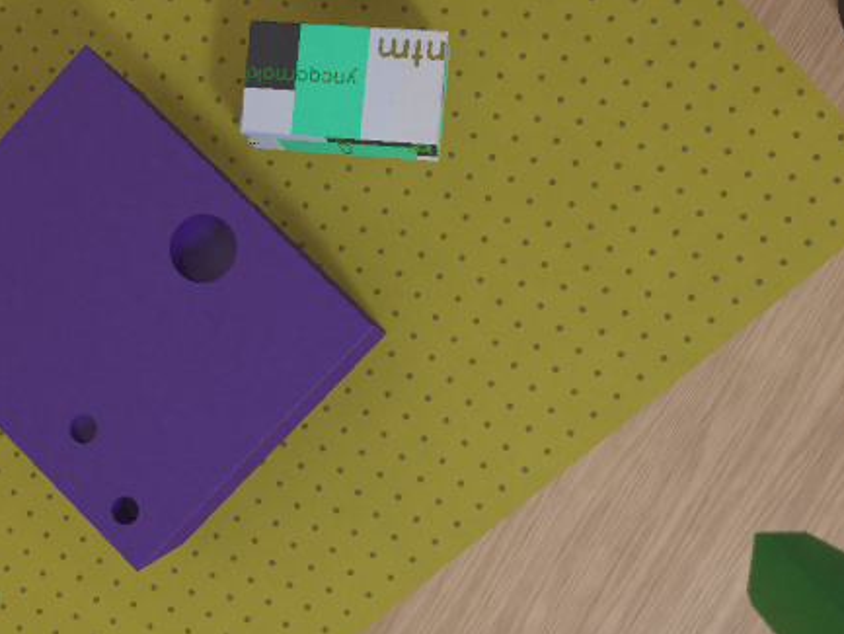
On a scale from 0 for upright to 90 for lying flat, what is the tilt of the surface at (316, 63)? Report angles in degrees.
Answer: 90
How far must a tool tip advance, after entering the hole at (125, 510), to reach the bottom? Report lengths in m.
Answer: 0.014
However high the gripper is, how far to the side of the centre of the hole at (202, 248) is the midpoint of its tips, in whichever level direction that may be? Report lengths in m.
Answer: 0.113
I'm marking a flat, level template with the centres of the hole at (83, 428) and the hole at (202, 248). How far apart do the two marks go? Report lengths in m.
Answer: 0.084
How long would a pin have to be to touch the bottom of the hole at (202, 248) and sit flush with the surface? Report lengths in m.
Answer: 0.015
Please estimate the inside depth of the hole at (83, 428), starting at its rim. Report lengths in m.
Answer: 0.006
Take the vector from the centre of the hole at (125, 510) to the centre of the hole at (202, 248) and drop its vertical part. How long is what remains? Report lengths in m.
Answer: 0.105
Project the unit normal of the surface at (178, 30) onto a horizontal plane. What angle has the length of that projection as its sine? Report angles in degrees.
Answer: 0
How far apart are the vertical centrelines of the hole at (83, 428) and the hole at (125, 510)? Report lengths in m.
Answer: 0.036
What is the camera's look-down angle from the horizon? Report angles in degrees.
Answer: 85
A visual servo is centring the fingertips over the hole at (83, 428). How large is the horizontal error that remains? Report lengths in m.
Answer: 0.135
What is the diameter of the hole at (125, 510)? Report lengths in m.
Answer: 0.011
